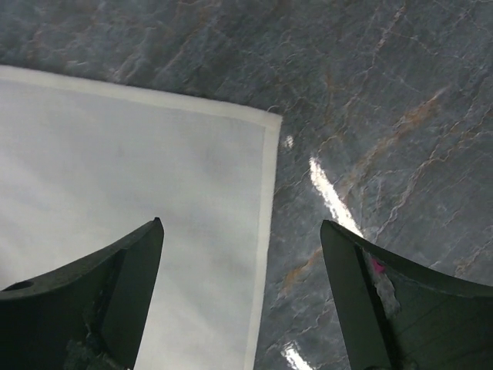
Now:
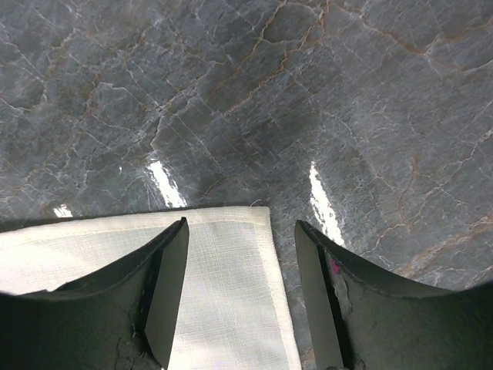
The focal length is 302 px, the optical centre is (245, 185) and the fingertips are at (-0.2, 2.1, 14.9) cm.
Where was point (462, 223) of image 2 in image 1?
[385, 126]
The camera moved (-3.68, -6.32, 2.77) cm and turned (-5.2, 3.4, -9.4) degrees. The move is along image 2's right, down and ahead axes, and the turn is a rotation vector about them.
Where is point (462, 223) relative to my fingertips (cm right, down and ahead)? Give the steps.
In image 1: (385, 126)
Lens distortion: small
Without the rotation = (385, 126) rotated by (5.2, -3.4, 9.4) degrees = (376, 121)
Disparity in y = 121 - 223 = -102 px
Pixels from centre = 121 - 185 = -64 px
Depth = (focal length * move down - pixels from centre * move ahead) / disparity = (302 * (-6.32) - (-64) * 2.77) / (-102) = (-1908.64 - (-177.28)) / (-102) = -1731.36 / (-102) = 17.0 cm
Right of the camera ~ 12.4 cm
Down from the camera ~ 2.2 cm
From the fingertips = (right, down, depth) - fingertips = (12.4, 2.2, 17.0) - (-0.2, 2.1, 14.9) = (12.6, 0.1, 2.1) cm
Would the fingertips close on that exact spot? no
